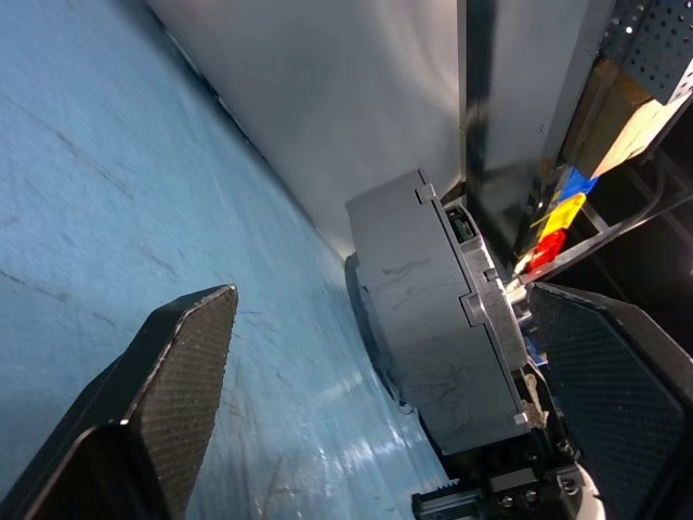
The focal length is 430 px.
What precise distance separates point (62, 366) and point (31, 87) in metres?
0.15

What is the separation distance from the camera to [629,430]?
6.9 centimetres

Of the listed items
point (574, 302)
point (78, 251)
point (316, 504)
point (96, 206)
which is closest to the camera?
point (574, 302)

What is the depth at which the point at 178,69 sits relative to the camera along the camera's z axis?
503mm

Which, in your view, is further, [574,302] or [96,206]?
[96,206]

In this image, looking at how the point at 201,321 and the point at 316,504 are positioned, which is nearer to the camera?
the point at 201,321

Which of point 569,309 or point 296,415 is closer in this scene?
point 569,309

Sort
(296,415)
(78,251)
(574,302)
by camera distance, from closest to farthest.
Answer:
(574,302) → (78,251) → (296,415)

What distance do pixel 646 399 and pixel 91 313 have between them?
0.17 metres

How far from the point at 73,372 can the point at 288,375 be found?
203mm

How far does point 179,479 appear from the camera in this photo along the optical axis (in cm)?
7.1

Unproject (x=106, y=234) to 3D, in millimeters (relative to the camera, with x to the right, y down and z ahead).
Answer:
(-112, -13, 199)

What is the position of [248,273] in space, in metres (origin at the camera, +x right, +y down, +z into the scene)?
(-0.085, 0.010, 0.369)

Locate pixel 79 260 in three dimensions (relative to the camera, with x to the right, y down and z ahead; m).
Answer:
(-0.107, -0.001, 0.170)

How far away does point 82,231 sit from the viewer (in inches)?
7.20

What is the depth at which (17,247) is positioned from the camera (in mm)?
143

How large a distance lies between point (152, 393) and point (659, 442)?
0.250 ft

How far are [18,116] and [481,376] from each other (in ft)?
0.69

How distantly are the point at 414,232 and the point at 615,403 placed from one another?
54 millimetres

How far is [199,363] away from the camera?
82 mm

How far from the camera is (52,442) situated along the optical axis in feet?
0.19

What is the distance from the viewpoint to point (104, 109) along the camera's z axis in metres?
0.27

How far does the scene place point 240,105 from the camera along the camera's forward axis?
59.1cm
